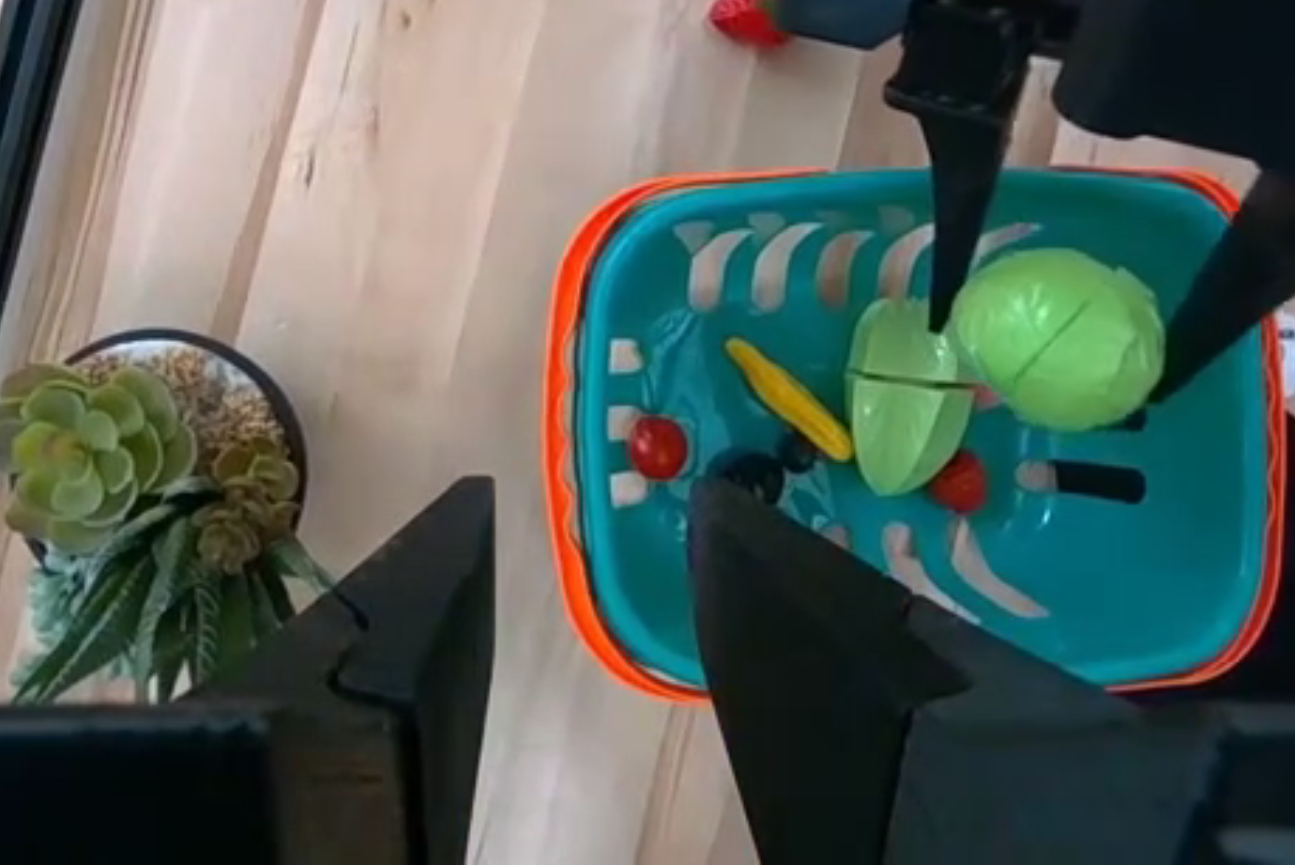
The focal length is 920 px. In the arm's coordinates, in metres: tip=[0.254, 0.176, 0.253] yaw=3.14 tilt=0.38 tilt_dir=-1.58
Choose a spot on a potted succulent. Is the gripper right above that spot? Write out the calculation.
Potted succulent: at (125, 477)
Spot straight below the gripper: (556, 442)
Gap right in the picture ≈ -0.140 m
Gap up in the picture ≈ -0.011 m
Picture right, in the arm's axes = (cos(yaw), sin(yaw)) = (cos(3.14), sin(3.14)) = (-1.000, 0.002)
Picture up, in the arm's axes = (-sin(yaw), cos(yaw)) = (-0.002, -1.000)
Move = gap right × picture right + gap up × picture up = -0.140 × (-1.000, 0.002) + (-0.011) × (-0.002, -1.000) = (0.140, 0.011) m
Target = tip + move = (0.254, 0.176) + (0.140, 0.011) = (0.394, 0.187) m
Distance to move = √(0.140² + 0.011²) = 0.140 m
Lined up (within 0.02 m)? 0.140 ≥ 0.02, so no
